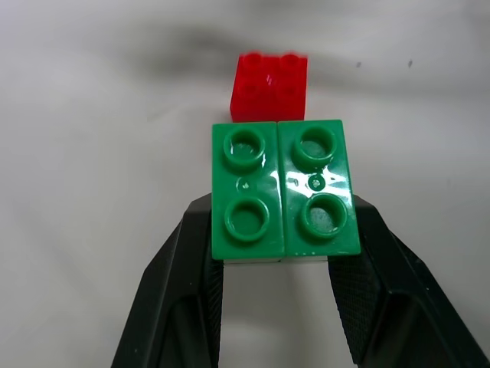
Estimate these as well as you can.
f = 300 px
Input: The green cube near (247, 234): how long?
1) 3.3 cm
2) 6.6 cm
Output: 1) 3.3 cm
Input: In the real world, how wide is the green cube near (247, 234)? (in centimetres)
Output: 1.6 cm
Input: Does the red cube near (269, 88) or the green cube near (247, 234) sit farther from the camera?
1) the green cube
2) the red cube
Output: 2) the red cube
